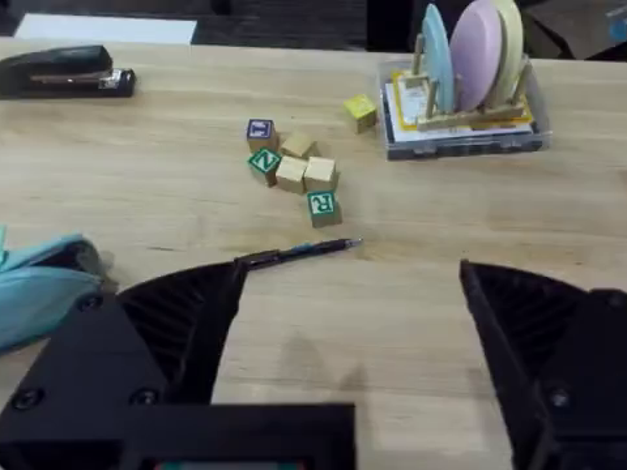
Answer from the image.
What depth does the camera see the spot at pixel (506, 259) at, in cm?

Looks like 50.7cm.

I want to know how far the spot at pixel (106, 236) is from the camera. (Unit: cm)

The depth is 56.0cm.

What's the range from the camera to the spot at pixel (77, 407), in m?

Approximately 0.110m.

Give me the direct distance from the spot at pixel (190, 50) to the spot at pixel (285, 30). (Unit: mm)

About 1374mm apart.

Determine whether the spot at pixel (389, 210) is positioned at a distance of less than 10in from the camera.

No

